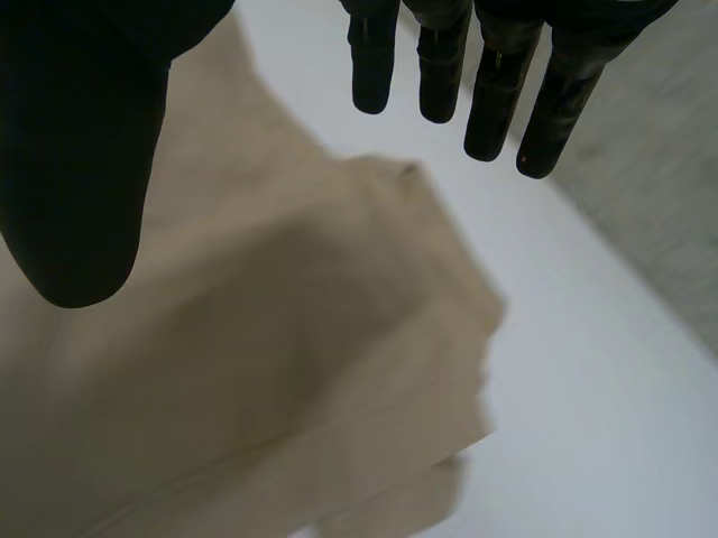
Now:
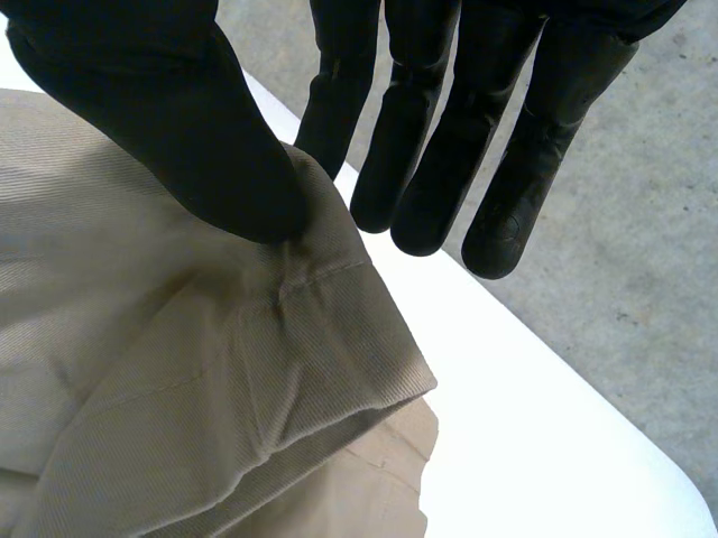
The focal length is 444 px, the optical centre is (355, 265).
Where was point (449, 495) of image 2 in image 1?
[510, 369]
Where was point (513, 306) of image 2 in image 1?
[596, 222]
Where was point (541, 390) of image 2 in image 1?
[613, 303]
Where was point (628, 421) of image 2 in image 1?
[702, 348]
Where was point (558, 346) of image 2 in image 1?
[638, 266]
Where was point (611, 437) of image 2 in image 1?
[680, 357]
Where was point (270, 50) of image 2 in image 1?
out of view
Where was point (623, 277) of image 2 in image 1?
out of view
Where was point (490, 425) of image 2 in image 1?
[557, 322]
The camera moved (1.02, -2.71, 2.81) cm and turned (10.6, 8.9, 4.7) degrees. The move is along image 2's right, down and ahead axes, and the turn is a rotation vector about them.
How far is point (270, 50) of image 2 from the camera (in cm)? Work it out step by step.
Match in image 1: out of view, so can't triangulate
Depth ≈ 80.0 cm
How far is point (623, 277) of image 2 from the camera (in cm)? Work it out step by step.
Match in image 1: out of view, so can't triangulate
Depth ≈ 61.4 cm
